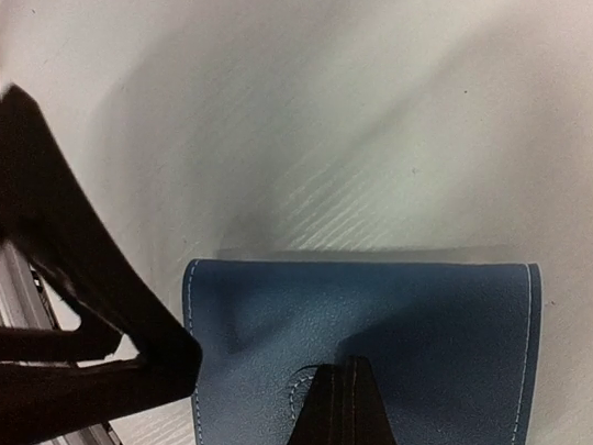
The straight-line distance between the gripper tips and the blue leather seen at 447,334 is 3.3 centimeters.
